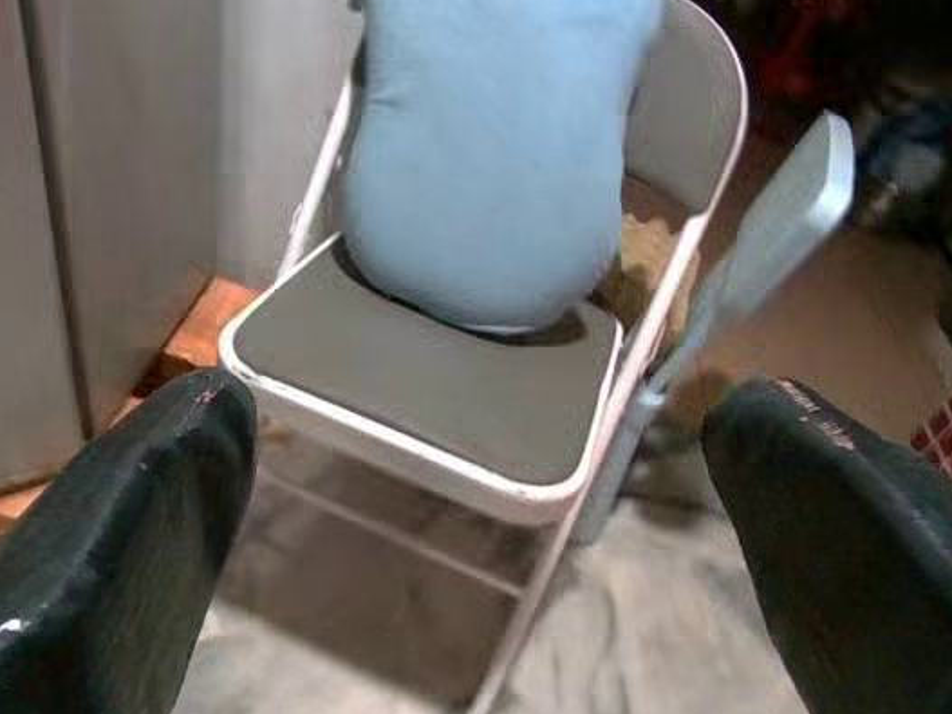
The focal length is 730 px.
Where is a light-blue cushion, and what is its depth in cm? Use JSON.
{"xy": [481, 187], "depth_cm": 75.8}
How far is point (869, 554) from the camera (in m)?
0.070
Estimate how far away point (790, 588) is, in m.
0.083
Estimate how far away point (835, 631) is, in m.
0.075
